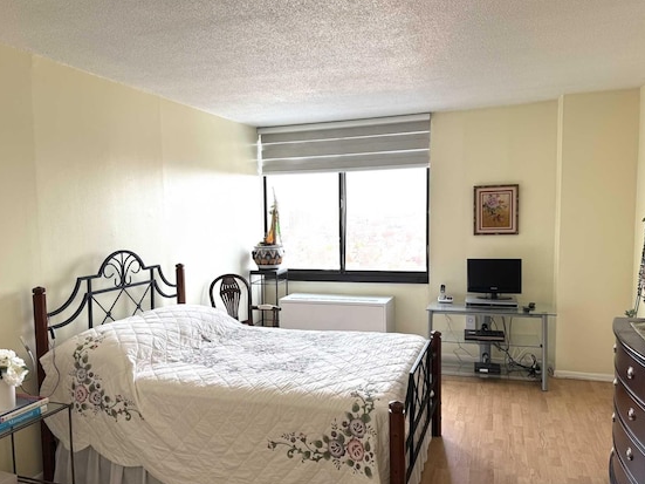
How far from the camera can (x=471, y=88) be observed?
13.9 feet

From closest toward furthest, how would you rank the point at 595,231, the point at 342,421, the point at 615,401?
the point at 342,421, the point at 615,401, the point at 595,231

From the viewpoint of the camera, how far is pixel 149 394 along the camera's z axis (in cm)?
277

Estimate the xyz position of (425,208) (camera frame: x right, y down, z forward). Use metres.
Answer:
(1.07, -0.35, 5.48)

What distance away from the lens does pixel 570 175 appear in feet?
15.4

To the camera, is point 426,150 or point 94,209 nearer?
point 94,209

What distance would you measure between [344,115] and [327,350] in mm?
2699

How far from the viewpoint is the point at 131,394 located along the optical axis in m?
2.79

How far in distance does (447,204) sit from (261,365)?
9.72ft

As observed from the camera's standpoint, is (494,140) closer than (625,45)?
No

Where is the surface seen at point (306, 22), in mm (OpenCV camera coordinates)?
(-84, -1105, 2678)

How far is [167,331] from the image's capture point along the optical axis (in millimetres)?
3377

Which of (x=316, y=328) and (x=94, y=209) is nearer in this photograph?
(x=94, y=209)

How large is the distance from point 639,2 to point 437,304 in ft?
9.98

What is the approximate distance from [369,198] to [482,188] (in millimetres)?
1184

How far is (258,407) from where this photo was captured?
2.59 metres

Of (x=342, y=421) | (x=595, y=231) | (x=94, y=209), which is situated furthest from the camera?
(x=595, y=231)

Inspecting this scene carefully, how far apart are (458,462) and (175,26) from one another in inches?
118

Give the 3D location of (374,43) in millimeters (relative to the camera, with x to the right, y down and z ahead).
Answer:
(295, -1137, 3054)

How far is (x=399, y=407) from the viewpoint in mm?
2355

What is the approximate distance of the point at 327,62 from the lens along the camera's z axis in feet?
11.2

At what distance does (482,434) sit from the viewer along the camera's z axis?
3690 mm

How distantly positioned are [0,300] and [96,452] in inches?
39.2
